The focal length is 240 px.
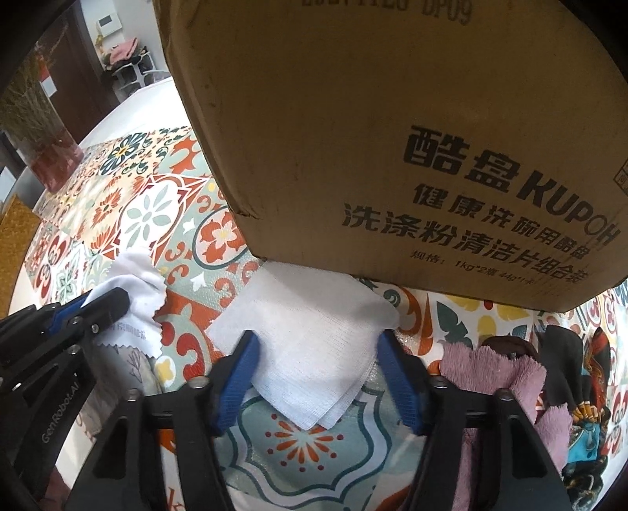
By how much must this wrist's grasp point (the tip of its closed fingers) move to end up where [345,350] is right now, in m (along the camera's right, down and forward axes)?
(0.014, 0.005, -0.008)

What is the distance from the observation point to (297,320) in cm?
12.9

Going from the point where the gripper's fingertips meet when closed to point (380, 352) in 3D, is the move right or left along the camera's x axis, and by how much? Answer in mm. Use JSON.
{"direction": "right", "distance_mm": 30}

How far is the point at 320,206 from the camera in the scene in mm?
85

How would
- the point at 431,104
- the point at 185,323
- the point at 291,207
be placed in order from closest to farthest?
1. the point at 431,104
2. the point at 291,207
3. the point at 185,323

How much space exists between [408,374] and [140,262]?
160mm

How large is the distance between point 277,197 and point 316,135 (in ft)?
0.11

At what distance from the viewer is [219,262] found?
5.86 inches

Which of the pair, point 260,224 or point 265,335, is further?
point 265,335

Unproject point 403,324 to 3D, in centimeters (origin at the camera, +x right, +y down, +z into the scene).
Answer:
(4.7, 3.0, 12.6)

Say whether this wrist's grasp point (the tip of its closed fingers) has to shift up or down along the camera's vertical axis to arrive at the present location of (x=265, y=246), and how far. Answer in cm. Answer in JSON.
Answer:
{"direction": "up", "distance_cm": 4.9}

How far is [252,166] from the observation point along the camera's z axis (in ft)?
0.24

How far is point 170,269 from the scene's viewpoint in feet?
0.49

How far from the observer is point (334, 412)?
108mm

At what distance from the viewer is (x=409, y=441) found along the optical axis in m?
0.10

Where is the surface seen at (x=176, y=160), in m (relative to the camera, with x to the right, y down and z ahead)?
(-0.150, -0.116, 0.205)

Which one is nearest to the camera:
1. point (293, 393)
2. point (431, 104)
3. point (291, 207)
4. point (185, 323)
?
point (431, 104)

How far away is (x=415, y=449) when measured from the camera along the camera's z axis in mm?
95

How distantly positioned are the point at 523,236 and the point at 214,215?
0.19 metres

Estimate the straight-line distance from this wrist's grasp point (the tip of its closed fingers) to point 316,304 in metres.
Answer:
0.02

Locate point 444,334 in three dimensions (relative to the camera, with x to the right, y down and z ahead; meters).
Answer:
(0.072, 0.037, 0.122)

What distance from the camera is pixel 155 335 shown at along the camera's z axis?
0.411ft

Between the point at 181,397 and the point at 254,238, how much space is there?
8.1 centimetres

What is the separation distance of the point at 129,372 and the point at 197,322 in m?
0.06

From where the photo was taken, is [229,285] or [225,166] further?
[229,285]

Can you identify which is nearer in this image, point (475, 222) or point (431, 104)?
point (431, 104)

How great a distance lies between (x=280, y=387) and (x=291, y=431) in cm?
2.5
